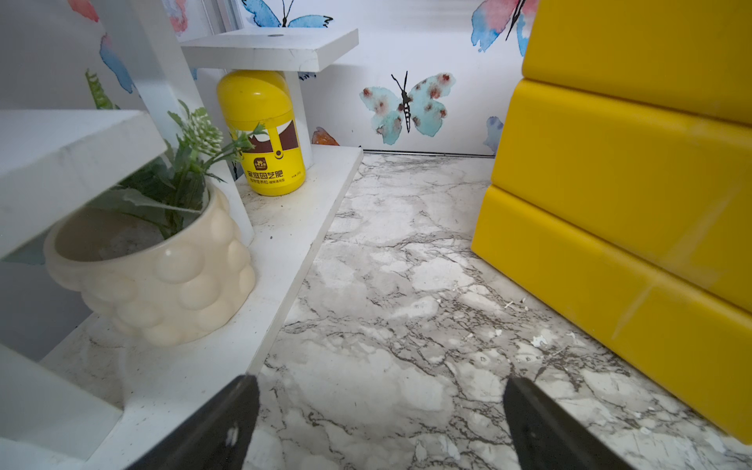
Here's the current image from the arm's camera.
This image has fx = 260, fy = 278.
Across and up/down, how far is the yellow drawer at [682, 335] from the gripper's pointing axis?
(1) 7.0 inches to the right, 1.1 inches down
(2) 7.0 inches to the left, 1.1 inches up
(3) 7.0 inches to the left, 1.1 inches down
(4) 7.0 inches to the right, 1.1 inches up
1
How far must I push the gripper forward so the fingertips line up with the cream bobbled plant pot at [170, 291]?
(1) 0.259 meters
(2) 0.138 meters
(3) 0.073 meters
3
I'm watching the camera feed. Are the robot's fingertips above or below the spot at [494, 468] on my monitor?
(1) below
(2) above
2
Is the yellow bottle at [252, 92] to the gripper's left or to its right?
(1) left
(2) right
1
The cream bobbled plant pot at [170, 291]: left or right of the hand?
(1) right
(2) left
2
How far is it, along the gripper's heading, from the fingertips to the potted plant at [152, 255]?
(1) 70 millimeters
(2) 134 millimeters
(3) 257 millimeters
1
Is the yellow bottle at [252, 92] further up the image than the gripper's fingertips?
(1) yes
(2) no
1
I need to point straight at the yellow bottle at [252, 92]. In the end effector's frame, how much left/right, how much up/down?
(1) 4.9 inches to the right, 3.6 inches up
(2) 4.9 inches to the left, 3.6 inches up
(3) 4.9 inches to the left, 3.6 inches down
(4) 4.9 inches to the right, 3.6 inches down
2
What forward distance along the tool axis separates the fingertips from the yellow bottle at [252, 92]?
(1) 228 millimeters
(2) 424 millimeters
1
